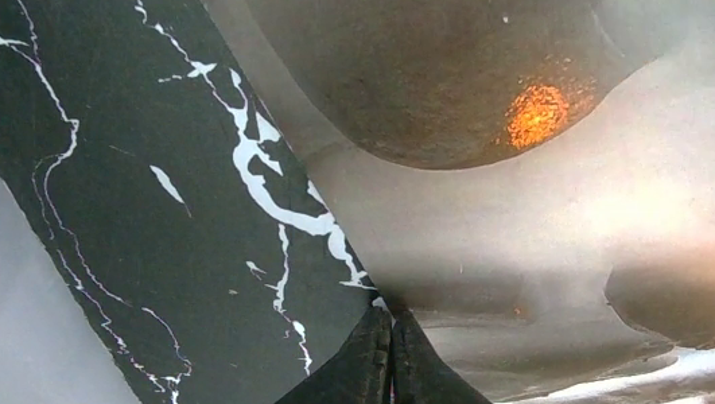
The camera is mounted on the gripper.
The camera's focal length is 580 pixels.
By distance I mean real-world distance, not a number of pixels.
Q: How far apart, point to point, are the point at x=89, y=342 and the point at x=496, y=388? A rough figure will do.
A: 0.11 m.
Q: Now find how far the point at x=30, y=63 is from the point at x=477, y=170. A rough figure will do.
A: 0.09 m.
Q: Can you tell how far the point at x=379, y=377 is from the camera? A rough figure will do.
A: 0.09 m.
